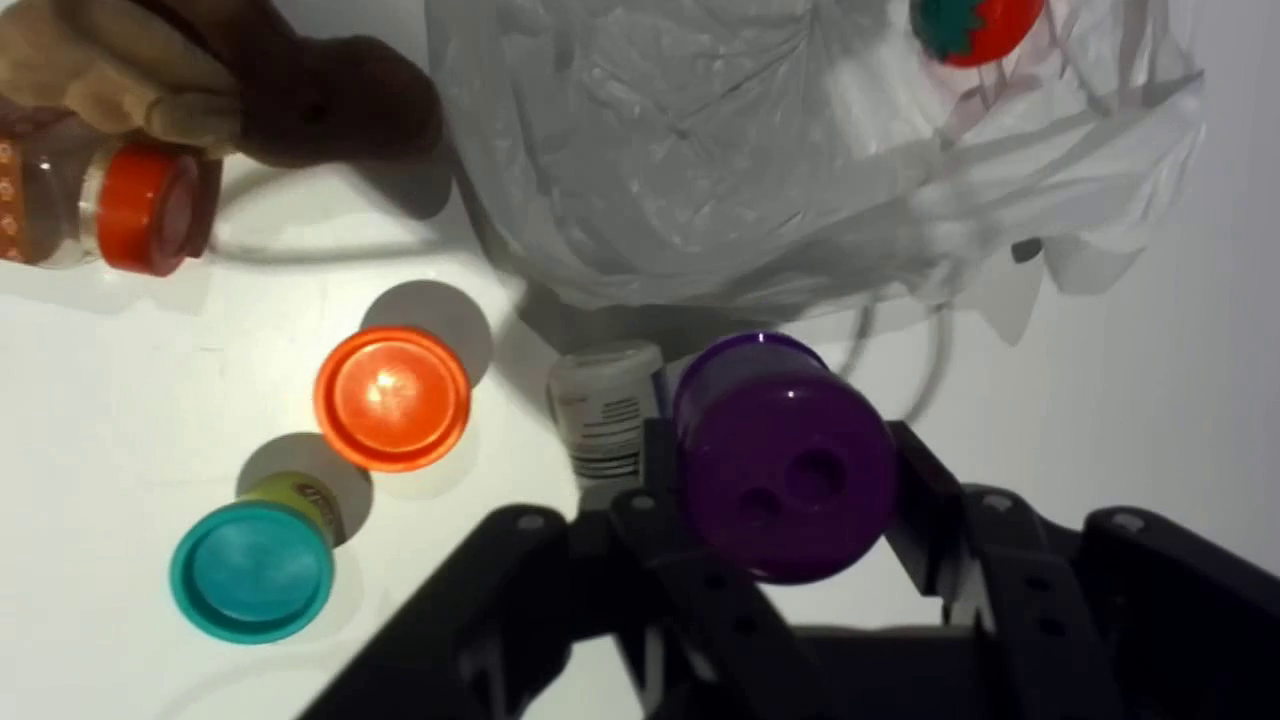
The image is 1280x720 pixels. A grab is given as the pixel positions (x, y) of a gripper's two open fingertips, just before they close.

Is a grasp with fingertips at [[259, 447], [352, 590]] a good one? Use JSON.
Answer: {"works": true}

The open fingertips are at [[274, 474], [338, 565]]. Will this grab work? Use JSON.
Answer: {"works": false, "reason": "too_narrow"}

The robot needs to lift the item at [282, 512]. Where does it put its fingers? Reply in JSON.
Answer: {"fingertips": [[176, 498], [366, 575]]}

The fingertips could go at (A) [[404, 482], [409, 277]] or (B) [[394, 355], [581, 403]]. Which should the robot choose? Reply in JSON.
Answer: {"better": "A", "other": "finger_hits_object"}

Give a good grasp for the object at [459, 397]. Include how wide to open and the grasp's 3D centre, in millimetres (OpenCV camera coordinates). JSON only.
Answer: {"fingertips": [[298, 350], [494, 411]], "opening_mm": 73, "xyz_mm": [-91, 7, 273]}

